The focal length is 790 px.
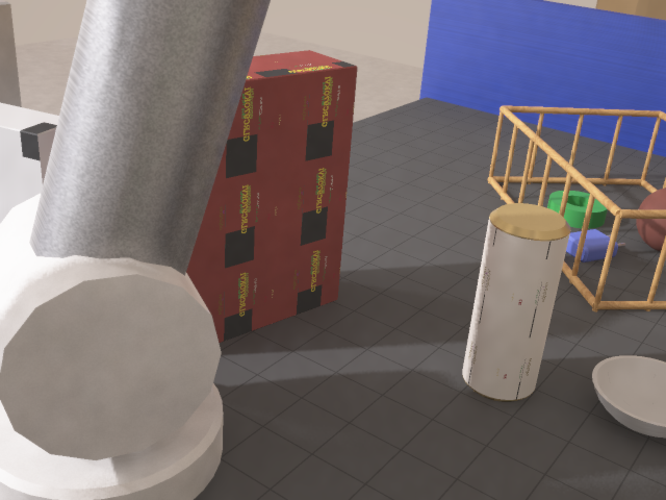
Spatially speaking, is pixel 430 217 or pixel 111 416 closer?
pixel 111 416

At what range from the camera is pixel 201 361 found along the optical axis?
0.409 metres

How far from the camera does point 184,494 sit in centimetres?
43.8

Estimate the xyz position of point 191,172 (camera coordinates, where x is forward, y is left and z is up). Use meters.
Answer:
(0.383, 0.069, 0.038)

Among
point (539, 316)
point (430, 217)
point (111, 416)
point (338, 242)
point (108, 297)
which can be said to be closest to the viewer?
point (108, 297)

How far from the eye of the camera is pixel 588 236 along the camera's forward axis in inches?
30.81

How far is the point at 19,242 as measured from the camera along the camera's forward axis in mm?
415

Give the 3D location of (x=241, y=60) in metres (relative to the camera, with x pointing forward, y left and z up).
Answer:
(0.377, 0.044, 0.091)

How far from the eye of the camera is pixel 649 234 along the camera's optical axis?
0.784m

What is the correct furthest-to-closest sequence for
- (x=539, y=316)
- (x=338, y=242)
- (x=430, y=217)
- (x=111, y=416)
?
1. (x=430, y=217)
2. (x=338, y=242)
3. (x=539, y=316)
4. (x=111, y=416)

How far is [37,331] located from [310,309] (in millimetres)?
313

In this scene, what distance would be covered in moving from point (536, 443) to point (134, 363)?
275 millimetres

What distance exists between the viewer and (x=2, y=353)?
0.362m

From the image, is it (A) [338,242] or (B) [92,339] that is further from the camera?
(A) [338,242]

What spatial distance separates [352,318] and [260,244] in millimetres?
109

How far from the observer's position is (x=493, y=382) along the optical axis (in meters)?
0.547

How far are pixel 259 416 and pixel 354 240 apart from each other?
0.291 metres

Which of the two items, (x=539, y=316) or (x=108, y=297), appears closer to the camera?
(x=108, y=297)

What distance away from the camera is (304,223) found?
1.995ft

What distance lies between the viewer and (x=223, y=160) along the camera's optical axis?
0.534 metres

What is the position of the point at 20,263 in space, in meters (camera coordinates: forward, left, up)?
(0.399, 0.159, -0.007)

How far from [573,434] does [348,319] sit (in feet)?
0.657

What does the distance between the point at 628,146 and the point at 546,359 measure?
61.4 centimetres
